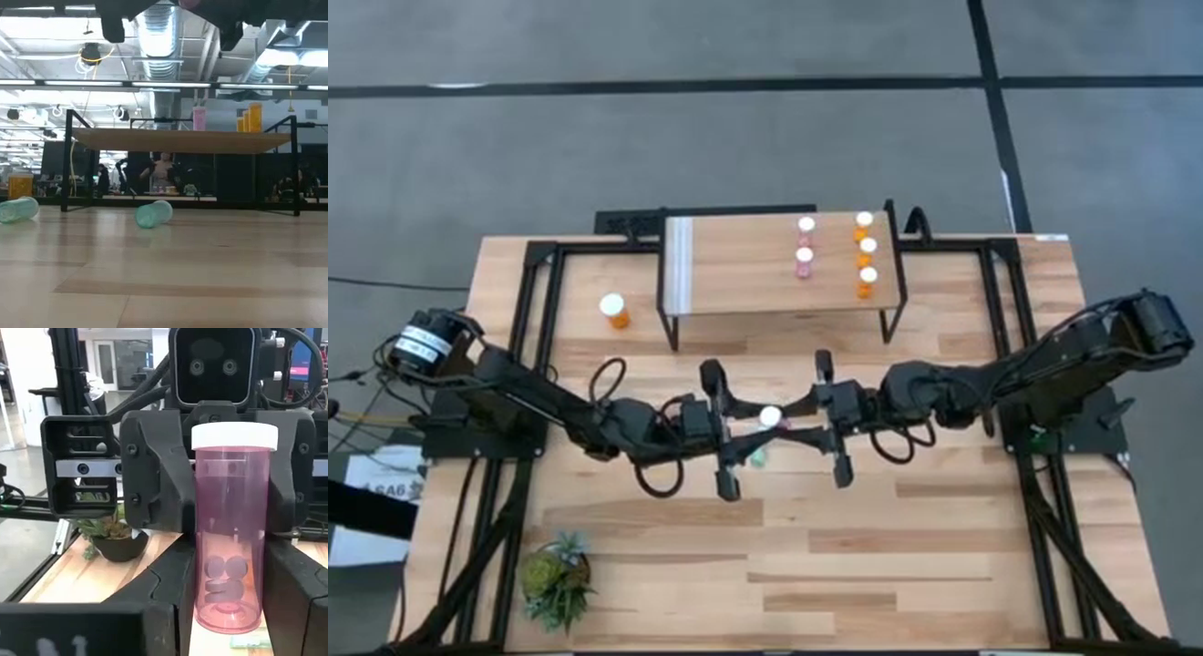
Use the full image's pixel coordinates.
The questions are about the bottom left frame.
The physical width of the pink bottle @ (228, 538) comes out to 21 mm.
Taking its longest dimension, the pink bottle @ (228, 538) measures about 57 mm.
Looking through the camera, the pink bottle @ (228, 538) is about 89 mm away.
